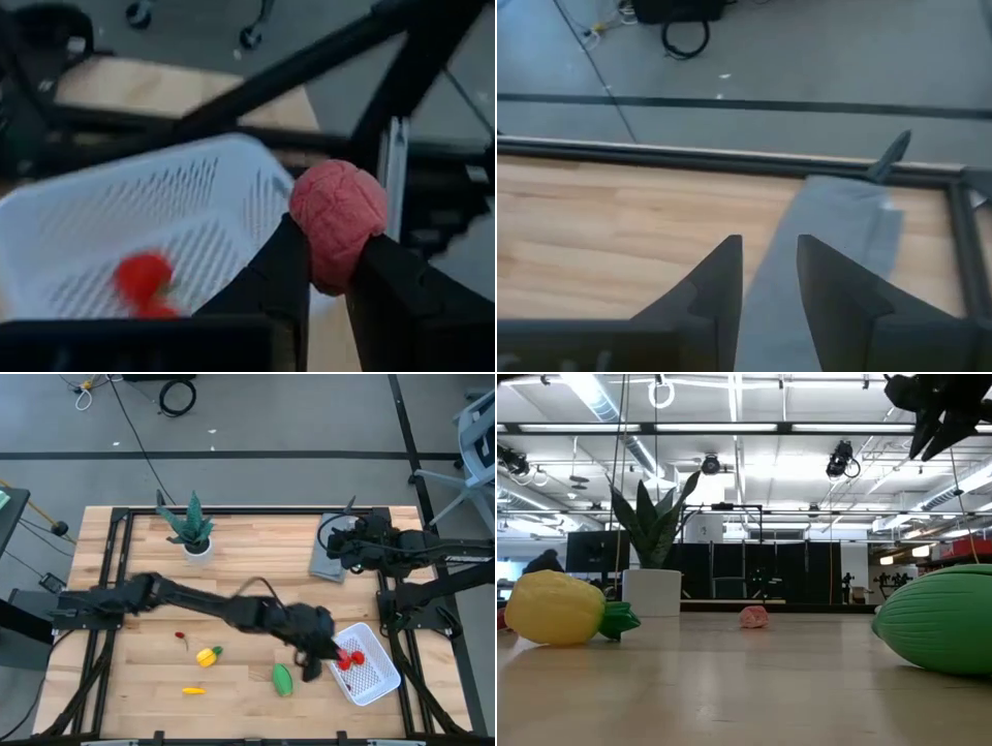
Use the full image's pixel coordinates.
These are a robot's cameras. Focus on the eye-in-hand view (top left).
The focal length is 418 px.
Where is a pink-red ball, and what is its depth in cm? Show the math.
Pixel: (337, 206)
Opposite edges: (290, 198), (366, 245)
Apparent size = √((366 - 290)² + (245 - 198)²) = 89 px
True size ≈ 1.9 cm
Depth = focal length × true size / apparent size = 418 × 1.9 / 89 = 8.9 cm
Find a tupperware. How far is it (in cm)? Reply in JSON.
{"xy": [66, 229], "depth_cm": 28.2}
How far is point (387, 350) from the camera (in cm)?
7.0
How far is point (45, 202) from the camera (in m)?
0.265
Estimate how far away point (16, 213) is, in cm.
25.8
